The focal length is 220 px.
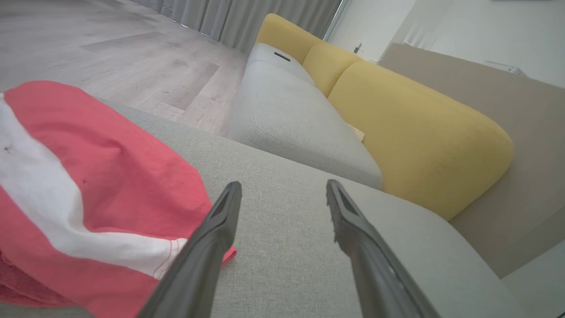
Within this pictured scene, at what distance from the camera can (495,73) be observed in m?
0.894

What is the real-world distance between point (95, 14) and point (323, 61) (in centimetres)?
201.7

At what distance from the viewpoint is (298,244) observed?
28.4 cm

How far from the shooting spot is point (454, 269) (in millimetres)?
420

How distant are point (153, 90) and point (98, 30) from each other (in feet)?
2.976

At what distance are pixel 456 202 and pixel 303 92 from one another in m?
0.825

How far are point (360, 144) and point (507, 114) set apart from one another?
0.578m

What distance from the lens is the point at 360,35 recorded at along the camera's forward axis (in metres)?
2.171

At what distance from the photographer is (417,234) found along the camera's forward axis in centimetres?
46.3

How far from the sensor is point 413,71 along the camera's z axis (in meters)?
1.363

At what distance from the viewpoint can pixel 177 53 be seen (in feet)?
6.214

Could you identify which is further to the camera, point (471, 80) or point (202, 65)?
point (202, 65)

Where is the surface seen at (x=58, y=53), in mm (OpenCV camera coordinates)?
(-1170, -605, 1054)

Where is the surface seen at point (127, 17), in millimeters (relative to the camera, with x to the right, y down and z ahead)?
(-1569, -1543, 2098)

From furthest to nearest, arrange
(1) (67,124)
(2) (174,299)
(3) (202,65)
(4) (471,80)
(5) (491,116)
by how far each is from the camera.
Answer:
(3) (202,65)
(4) (471,80)
(5) (491,116)
(1) (67,124)
(2) (174,299)

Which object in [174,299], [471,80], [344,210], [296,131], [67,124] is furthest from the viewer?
[471,80]

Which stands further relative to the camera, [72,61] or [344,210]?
[72,61]

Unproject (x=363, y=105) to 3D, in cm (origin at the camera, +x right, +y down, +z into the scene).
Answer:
(44.4, -34.9, 118.4)

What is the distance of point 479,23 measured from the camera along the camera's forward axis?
4.248 feet

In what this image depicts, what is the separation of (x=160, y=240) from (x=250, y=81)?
1.025 m

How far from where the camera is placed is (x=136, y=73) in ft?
4.152

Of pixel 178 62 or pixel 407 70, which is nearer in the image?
pixel 407 70

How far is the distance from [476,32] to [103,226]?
78.98 inches
